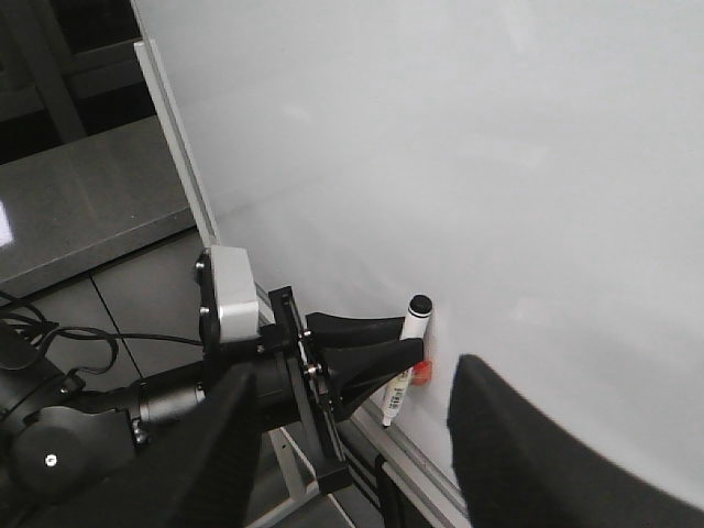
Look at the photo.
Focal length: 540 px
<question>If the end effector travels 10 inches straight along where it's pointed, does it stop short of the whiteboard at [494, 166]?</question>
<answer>no</answer>
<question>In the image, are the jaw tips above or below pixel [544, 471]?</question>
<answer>above</answer>
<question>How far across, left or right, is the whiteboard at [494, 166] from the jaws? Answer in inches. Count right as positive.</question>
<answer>2.7</answer>
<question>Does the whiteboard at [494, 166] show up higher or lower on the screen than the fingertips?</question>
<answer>higher</answer>
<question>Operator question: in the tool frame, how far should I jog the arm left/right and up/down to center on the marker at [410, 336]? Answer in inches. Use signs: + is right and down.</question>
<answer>1.5, 4.1</answer>
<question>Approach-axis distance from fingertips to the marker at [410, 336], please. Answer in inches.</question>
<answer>8.4</answer>
